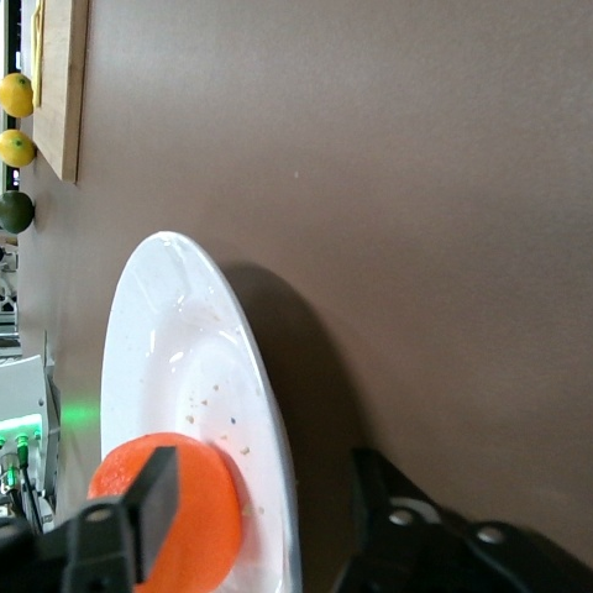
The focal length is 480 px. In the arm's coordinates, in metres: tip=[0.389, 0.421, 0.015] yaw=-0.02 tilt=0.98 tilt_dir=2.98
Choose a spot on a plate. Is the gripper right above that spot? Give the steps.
Plate: at (183, 367)
Going straight down, the gripper lands at: (314, 460)
Gap right in the image ≈ -0.104 m
Gap up in the image ≈ 0.024 m
Image right, in the arm's axes = (cos(yaw), sin(yaw)) = (cos(-0.02), sin(-0.02)) = (1.000, -0.020)
Image up, in the arm's axes = (-sin(yaw), cos(yaw)) = (0.020, 1.000)
Move = gap right * image right + gap up * image up = -0.104 * (1.000, -0.020) + 0.024 * (0.020, 1.000) = (-0.104, 0.026) m
Target = tip + move = (0.389, 0.421) + (-0.104, 0.026) = (0.285, 0.447) m
Distance to move = sqrt((-0.104)^2 + 0.026^2) = 0.107 m
Lined up (within 0.02 m)? 0.107 >= 0.02, so no
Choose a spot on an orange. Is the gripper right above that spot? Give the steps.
Orange: at (199, 550)
Going straight down, the gripper lands at: (314, 460)
Gap right in the image ≈ -0.033 m
Gap up in the image ≈ -0.038 m
Image right, in the arm's axes = (cos(yaw), sin(yaw)) = (cos(-0.02), sin(-0.02)) = (1.000, -0.020)
Image up, in the arm's axes = (-sin(yaw), cos(yaw)) = (0.020, 1.000)
Move = gap right * image right + gap up * image up = -0.033 * (1.000, -0.020) + (-0.038) * (0.020, 1.000) = (-0.034, -0.037) m
Target = tip + move = (0.389, 0.421) + (-0.034, -0.037) = (0.355, 0.384) m
Distance to move = sqrt((-0.034)^2 + (-0.037)^2) = 0.050 m
Lined up (within 0.02 m)? 0.050 >= 0.02, so no
